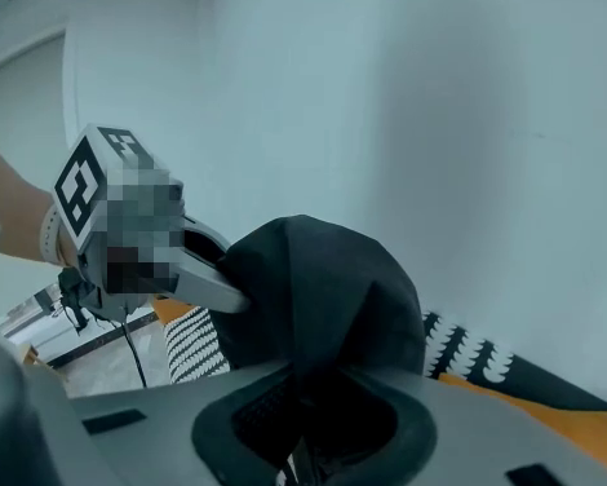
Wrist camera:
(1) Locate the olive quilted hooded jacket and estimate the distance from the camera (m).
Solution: Not in the image
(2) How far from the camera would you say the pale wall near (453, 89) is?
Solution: Roughly 0.208 m
